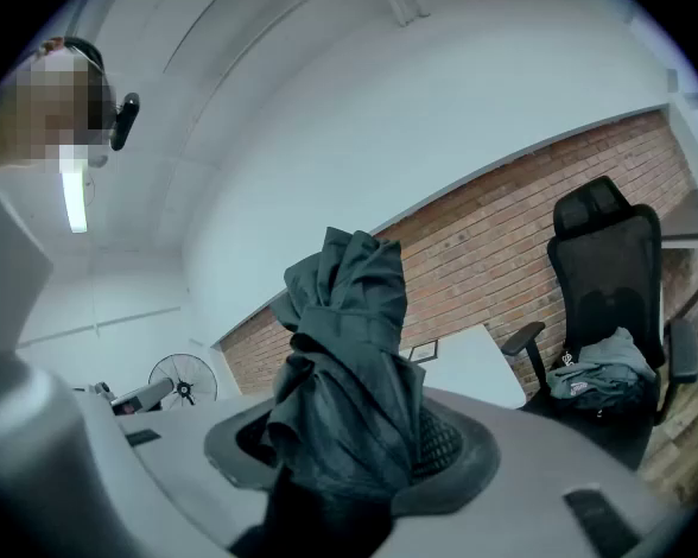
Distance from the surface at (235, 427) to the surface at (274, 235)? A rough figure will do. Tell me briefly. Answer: Straight line: 1287 millimeters.
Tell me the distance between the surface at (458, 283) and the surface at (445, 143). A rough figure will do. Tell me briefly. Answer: About 681 millimeters, straight-line.
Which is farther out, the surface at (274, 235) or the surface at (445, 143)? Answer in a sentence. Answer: The more distant is the surface at (274, 235).
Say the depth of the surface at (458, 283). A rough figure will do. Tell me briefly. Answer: Approximately 817 millimeters.
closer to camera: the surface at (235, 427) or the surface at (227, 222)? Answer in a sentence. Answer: The surface at (235, 427) sits closer.
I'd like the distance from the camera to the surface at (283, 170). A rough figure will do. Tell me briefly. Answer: About 1116 millimeters from the camera.
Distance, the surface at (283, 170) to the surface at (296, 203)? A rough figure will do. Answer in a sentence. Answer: It's about 303 millimeters.
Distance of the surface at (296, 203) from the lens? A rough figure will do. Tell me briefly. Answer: 1082 millimeters or so.
